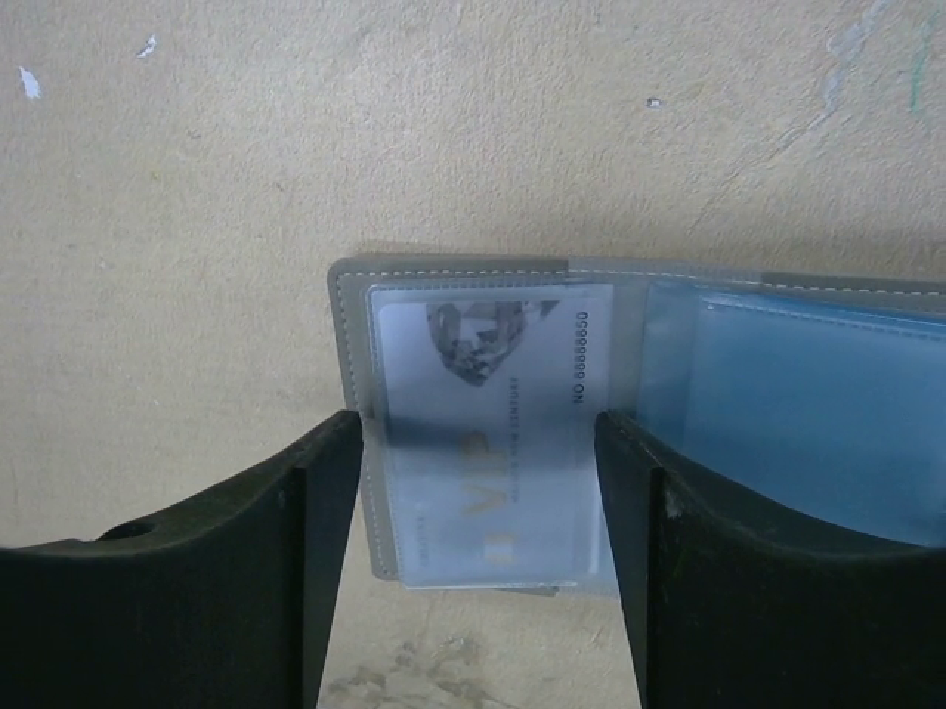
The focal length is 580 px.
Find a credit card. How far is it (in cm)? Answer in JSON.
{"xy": [494, 372], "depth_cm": 14.5}
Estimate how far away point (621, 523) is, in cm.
12.6
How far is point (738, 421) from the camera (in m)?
0.140
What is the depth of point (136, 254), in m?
0.160
